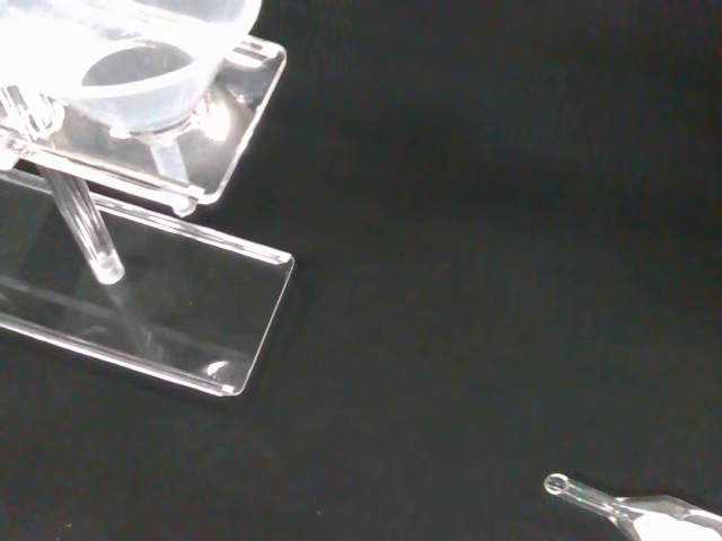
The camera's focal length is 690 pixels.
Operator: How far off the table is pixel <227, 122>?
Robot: Around 0.185 m
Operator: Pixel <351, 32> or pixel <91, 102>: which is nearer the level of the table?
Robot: Pixel <351, 32>
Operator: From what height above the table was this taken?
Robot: Around 0.379 m
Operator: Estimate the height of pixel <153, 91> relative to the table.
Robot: Around 0.215 m
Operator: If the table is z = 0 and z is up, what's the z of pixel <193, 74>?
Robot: Around 0.218 m
